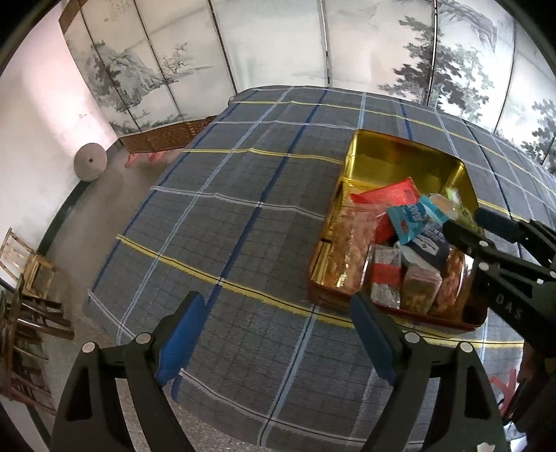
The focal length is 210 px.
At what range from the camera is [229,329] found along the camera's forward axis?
0.625ft

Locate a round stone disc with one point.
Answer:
(89, 162)

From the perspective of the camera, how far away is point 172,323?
0.076 meters

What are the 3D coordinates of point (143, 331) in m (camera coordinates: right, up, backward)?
(-0.158, -0.112, -0.198)

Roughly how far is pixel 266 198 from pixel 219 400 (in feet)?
0.789

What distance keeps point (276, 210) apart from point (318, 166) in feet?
0.329

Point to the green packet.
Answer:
(460, 206)

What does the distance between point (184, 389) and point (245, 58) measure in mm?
1213

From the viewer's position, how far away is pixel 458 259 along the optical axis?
140 millimetres

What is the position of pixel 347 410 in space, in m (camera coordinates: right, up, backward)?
(0.060, -0.149, -0.131)

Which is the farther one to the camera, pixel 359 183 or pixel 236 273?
pixel 359 183

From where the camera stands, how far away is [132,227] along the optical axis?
29.2 cm

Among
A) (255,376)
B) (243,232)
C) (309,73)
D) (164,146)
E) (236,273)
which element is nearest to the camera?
(255,376)

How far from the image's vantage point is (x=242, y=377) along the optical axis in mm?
162

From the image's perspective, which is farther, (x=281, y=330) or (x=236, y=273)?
(x=236, y=273)

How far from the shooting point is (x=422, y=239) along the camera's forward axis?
0.174 m

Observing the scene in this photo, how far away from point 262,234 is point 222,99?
3.807 feet

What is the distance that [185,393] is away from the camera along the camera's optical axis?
155 mm

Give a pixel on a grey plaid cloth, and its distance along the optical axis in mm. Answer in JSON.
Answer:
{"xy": [243, 209], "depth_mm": 272}

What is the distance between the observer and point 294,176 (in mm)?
291
